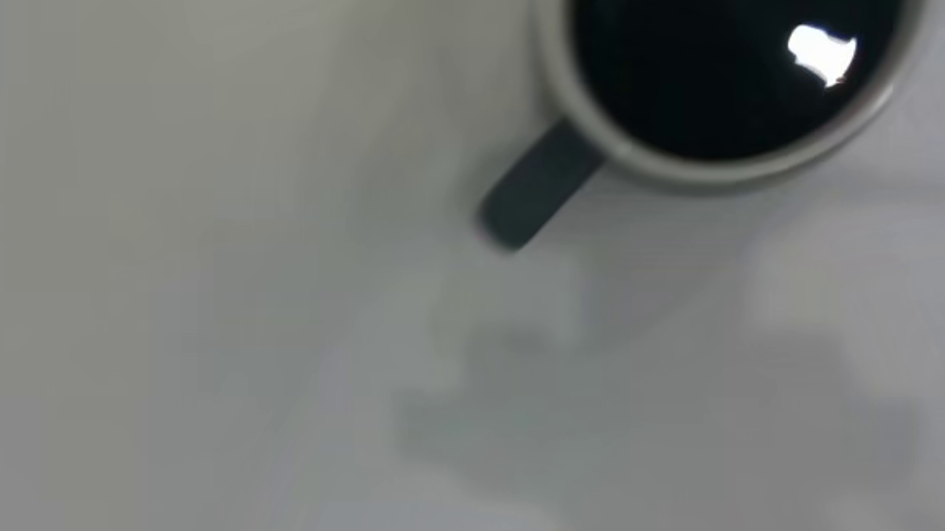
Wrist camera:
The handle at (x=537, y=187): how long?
about 4.0 centimeters
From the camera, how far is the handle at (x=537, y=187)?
about 30.2 centimeters
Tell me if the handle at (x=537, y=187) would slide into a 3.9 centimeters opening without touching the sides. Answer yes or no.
yes
